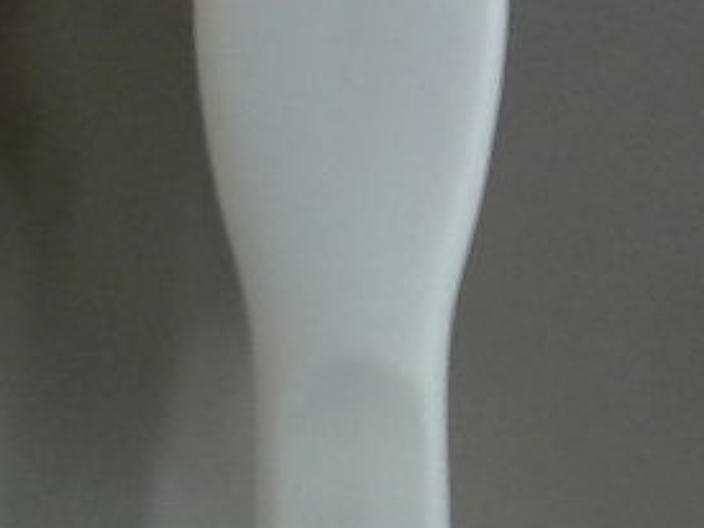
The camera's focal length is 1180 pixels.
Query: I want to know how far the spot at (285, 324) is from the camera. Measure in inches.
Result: Around 5.1 inches.
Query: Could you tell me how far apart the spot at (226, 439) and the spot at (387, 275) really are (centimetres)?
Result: Approximately 10.6 centimetres.
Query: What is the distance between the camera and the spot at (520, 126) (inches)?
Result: The depth is 9.0 inches.
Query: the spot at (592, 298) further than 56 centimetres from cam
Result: no
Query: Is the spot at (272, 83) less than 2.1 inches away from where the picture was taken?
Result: no
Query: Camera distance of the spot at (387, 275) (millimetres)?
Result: It's roughly 129 millimetres from the lens.
